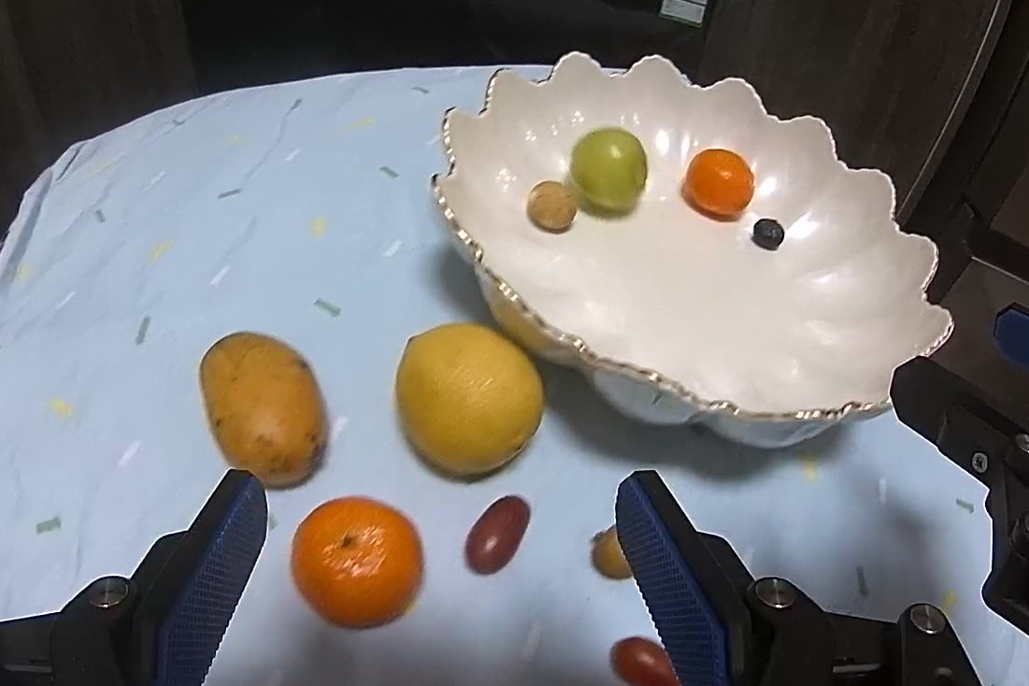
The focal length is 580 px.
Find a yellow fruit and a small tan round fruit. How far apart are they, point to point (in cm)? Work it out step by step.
Yellow fruit: pixel (471, 399), depth ≈ 20.3 cm
Small tan round fruit: pixel (553, 205), depth ≈ 30.2 cm
Difference in the image plane ≈ 10.4 cm
Depth difference = 30.2 − 20.3 = 9.9 cm
Straight-line distance = √(difference in the image plane² + depth difference²) = √(10.4² + 9.9²) = 14.4 cm
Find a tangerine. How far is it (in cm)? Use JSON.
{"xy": [356, 555], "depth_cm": 17.5}
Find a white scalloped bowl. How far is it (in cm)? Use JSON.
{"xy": [683, 322], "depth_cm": 27.8}
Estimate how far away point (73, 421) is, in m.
0.231
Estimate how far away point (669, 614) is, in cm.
8.2
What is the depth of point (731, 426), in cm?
19.2
